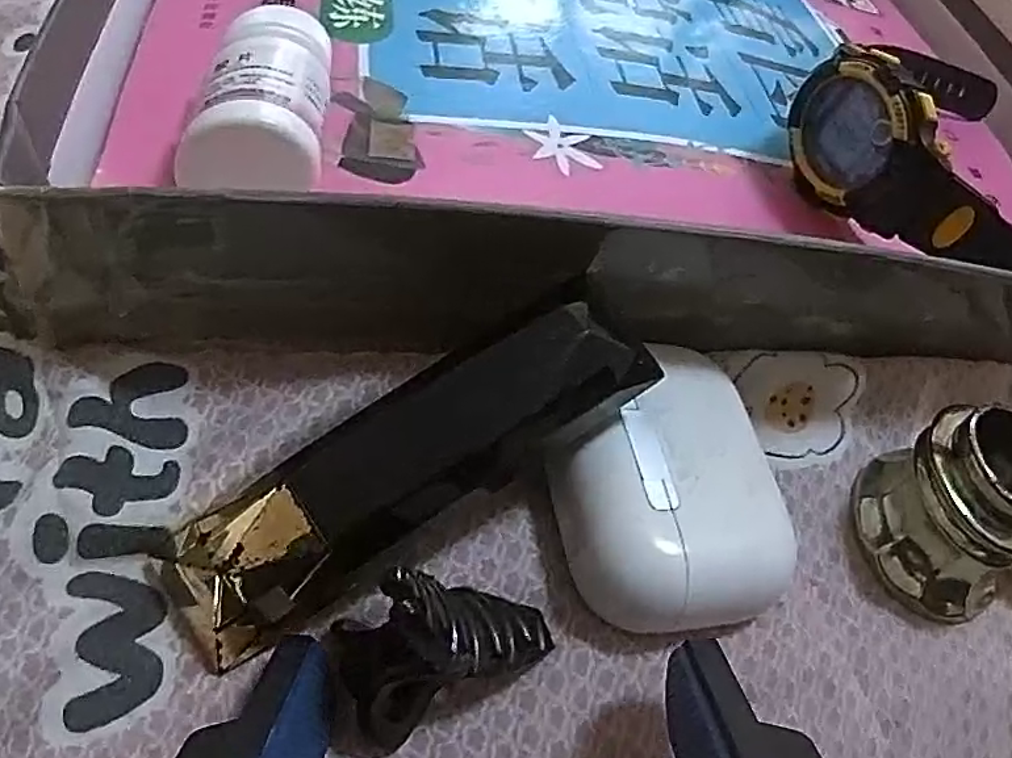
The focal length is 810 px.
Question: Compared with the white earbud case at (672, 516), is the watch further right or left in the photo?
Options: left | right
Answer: right

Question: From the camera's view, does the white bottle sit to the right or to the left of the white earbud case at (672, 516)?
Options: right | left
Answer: left

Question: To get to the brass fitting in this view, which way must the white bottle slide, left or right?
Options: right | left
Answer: right

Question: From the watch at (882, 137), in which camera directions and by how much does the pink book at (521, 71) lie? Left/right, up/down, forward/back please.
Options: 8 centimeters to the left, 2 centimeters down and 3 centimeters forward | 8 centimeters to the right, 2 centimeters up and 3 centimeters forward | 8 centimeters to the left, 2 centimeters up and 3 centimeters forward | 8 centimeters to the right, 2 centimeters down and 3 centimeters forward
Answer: 8 centimeters to the left, 2 centimeters up and 3 centimeters forward

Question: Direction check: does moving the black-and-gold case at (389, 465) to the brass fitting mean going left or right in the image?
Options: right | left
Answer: right

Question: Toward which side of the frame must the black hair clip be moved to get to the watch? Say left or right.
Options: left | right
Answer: right

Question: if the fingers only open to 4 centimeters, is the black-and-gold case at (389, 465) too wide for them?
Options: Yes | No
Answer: No

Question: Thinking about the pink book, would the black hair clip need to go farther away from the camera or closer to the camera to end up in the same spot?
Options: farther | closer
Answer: farther

